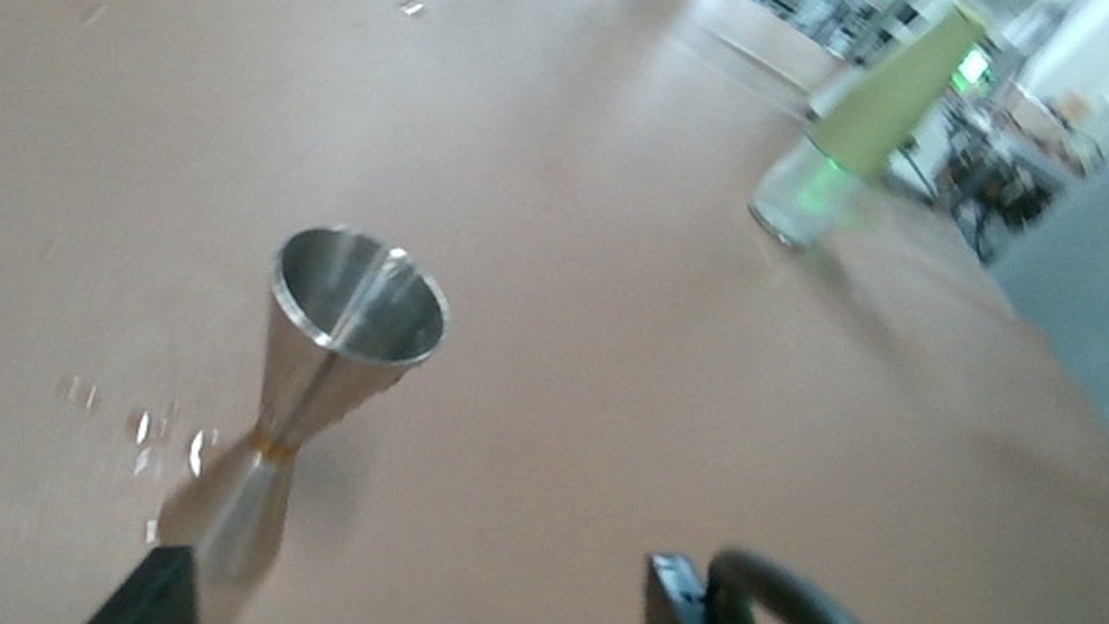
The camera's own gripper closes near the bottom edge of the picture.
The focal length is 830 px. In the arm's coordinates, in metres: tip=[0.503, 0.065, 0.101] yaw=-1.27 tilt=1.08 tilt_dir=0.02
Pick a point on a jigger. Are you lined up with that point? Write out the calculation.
Jigger: at (354, 318)
Going straight down, the gripper lands: below the picture
Error right in the picture ≈ -0.021 m
Error up in the picture ≈ 0.084 m
Picture right, in the arm's axes = (cos(yaw), sin(yaw)) = (cos(-1.27), sin(-1.27)) = (0.296, -0.955)
Picture up, in the arm's axes = (-sin(yaw), cos(yaw)) = (0.955, 0.296)
Move = error right * picture right + error up * picture up = -0.021 * (0.296, -0.955) + 0.084 * (0.955, 0.296) = (0.074, 0.045) m
New position = tip + move = (0.503, 0.065) + (0.074, 0.045) = (0.577, 0.110) m
Distance to move = sqrt(0.074^2 + 0.045^2) = 0.087 m
Lined up (within 0.02 m)? 0.087 >= 0.02, so no
